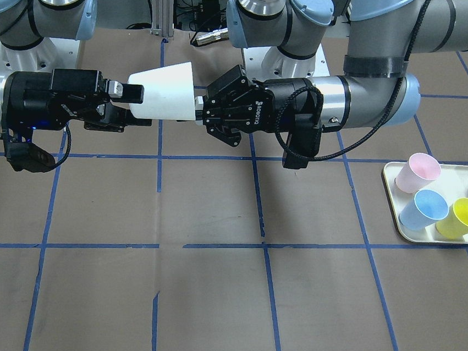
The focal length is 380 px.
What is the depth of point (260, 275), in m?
0.828
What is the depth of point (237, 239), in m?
0.868
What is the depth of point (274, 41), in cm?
96.7
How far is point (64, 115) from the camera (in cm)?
52.1
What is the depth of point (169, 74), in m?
0.487
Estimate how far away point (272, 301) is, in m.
0.803
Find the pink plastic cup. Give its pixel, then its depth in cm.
(420, 169), 93.4 cm
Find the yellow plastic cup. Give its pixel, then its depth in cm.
(466, 214), 87.4 cm
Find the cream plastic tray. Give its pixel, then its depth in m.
(397, 198), 0.939 m
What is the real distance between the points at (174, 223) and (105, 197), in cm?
17.6
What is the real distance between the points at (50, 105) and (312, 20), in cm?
71.6
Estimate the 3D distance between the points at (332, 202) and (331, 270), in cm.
17.7
